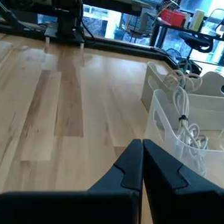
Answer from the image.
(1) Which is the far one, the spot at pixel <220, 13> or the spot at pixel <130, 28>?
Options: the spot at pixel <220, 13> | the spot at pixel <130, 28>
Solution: the spot at pixel <220, 13>
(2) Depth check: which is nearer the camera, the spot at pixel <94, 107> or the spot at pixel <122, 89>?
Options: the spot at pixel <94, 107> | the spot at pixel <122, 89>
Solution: the spot at pixel <94, 107>
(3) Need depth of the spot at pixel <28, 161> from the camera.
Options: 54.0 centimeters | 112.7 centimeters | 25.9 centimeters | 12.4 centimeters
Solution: 25.9 centimeters
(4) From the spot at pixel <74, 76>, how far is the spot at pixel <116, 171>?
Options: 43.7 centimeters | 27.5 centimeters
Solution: 43.7 centimeters
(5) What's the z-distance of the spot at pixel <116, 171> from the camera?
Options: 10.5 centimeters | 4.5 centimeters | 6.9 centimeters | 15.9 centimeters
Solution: 6.9 centimeters
